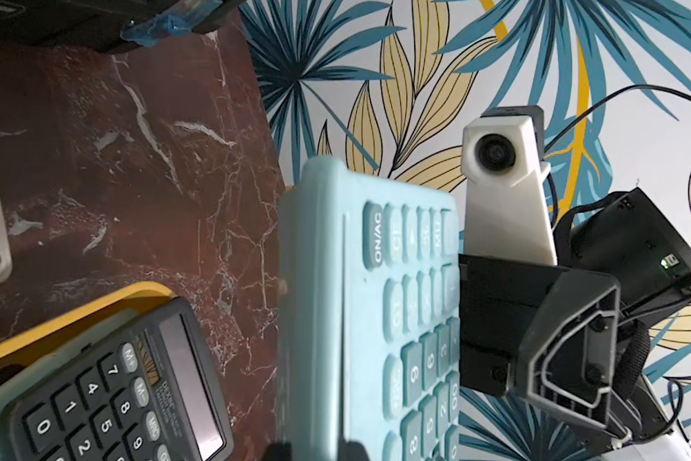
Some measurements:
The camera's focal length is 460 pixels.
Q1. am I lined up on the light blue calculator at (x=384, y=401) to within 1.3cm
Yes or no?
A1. No

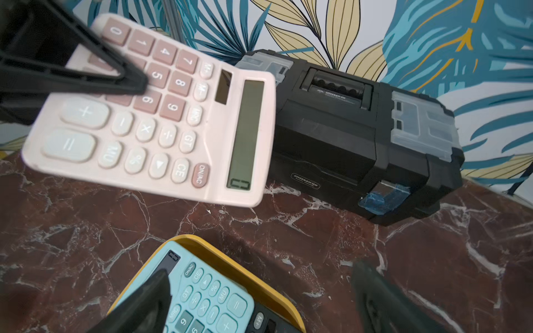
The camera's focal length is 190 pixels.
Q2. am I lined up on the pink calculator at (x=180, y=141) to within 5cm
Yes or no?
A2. No

